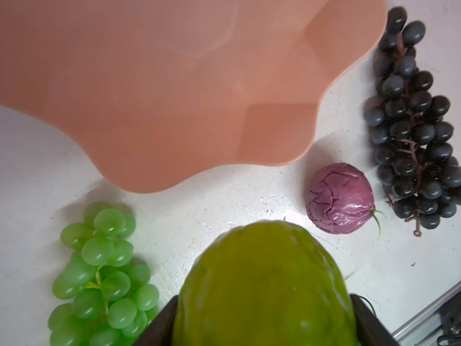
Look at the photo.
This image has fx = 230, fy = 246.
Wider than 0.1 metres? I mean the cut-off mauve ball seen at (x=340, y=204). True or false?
false
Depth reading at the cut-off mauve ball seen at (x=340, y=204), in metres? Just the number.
0.185
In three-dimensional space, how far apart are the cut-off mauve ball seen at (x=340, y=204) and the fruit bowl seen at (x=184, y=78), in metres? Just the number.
0.153
